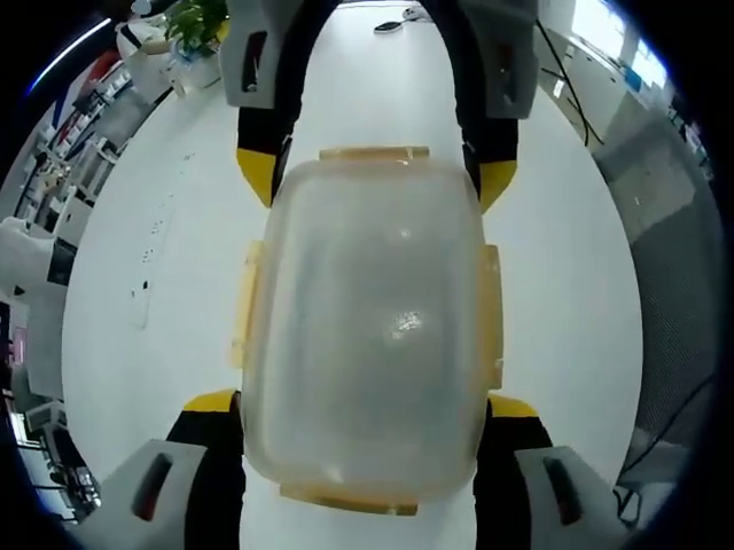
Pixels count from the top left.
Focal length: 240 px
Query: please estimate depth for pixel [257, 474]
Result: Pixel [257, 474] sits about 142 mm away.
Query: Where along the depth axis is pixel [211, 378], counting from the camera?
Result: Maybe 171 mm.
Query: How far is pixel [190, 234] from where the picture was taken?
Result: That's 219 mm.
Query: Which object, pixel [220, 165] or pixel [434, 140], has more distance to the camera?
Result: Pixel [220, 165] is more distant.
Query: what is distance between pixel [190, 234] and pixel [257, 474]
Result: 252 mm or so.
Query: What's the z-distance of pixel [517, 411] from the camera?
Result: Estimated at 72 mm.
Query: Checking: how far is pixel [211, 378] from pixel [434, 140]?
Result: Close to 309 mm.
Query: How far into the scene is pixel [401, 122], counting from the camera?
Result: Approximately 222 mm.
